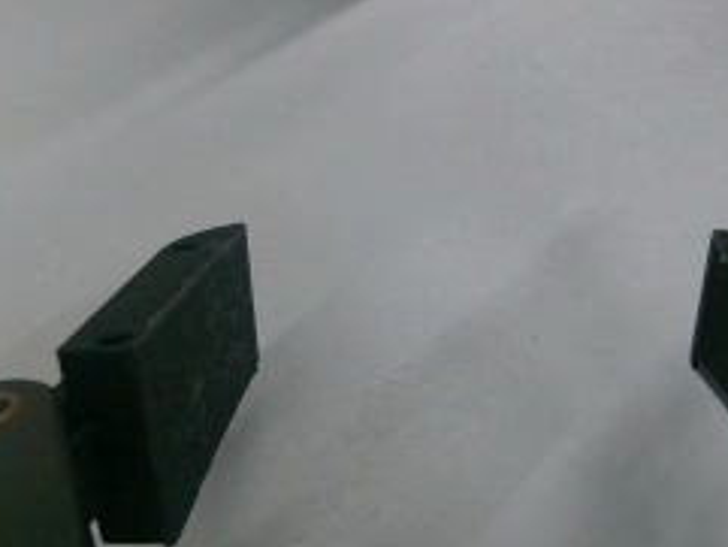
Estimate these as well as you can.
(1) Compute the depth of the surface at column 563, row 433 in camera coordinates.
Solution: 11.5 cm
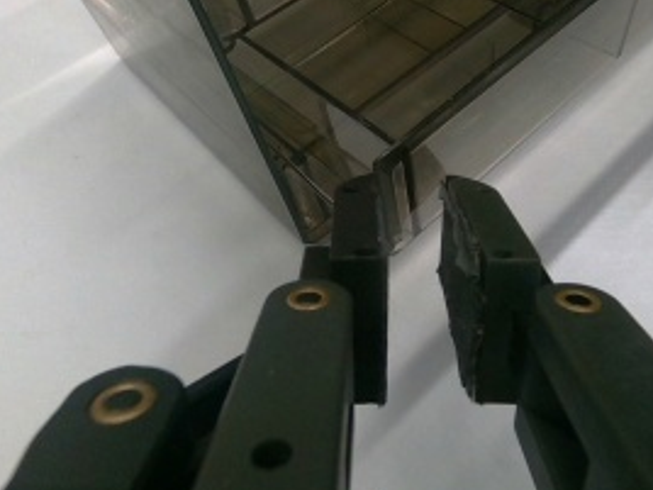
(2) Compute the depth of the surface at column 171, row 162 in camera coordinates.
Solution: 19.4 cm
